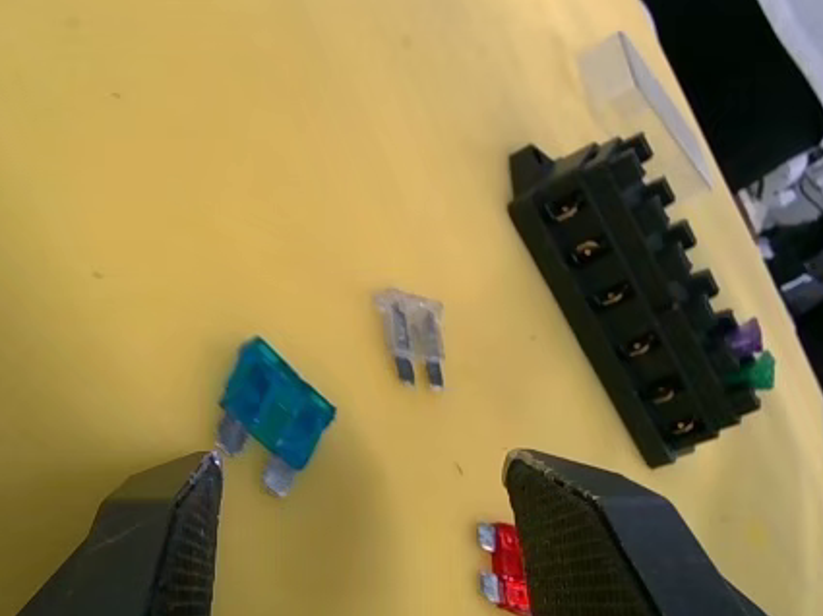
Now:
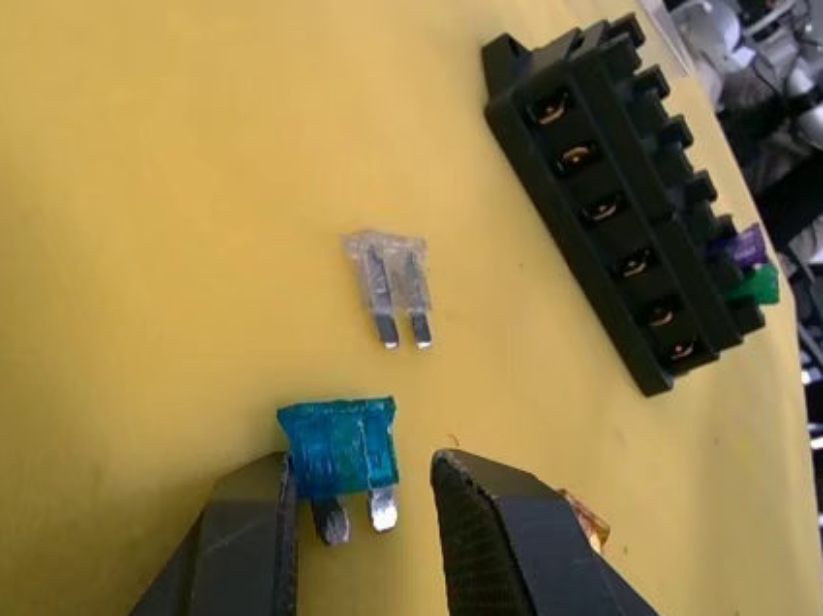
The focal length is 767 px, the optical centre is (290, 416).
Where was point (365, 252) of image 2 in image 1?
[390, 306]
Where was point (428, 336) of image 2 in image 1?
[441, 381]
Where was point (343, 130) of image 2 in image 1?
[381, 212]
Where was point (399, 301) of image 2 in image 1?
[417, 349]
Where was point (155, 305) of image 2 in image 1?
[219, 329]
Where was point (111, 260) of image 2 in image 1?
[189, 292]
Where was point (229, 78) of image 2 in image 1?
[289, 165]
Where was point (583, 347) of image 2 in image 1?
[589, 415]
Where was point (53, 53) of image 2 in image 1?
[158, 138]
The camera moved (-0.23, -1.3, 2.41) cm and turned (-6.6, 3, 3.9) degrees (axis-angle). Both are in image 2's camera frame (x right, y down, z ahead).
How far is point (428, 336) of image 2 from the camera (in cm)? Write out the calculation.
Same point in image 1: (441, 381)
Lens distortion: small
Without the rotation = (441, 381) rotated by (6.6, -3, -3.9) degrees = (396, 283)
Shift in y = 283 - 336 = -53 px
Pixels from centre = 283 - 416 = -133 px
Depth = (focal length × move down - pixels from centre × move ahead) / shift = (767 × (-1.3) - (-133) × 2.41) / (-53) = (-997.1 - (-320.53)) / (-53) = -676.57 / (-53) = 12.8 cm
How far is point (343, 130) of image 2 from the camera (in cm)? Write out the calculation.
Same point in image 1: (381, 212)
Lens distortion: small
Without the rotation = (381, 212) rotated by (6.6, -3, -3.9) degrees = (326, 111)
Shift in y = 111 - 130 = -19 px
Pixels from centre = 111 - 416 = -305 px
Depth = (focal length × move down - pixels from centre × move ahead) / shift = (767 × (-1.3) - (-305) × 2.41) / (-19) = (-997.1 - (-735.05)) / (-19) = -262.05 / (-19) = 13.8 cm
